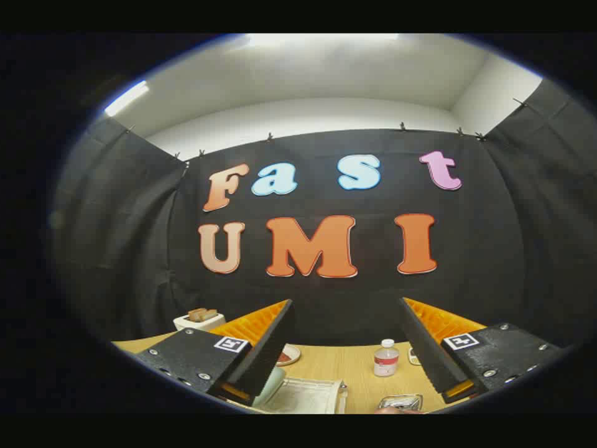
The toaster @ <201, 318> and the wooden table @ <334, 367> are 49.7 cm apart.
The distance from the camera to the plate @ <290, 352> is 61.5 cm.
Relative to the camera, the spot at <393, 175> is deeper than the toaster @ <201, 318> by 18.3 cm.
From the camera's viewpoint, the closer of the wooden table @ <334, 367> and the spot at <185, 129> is the wooden table @ <334, 367>.
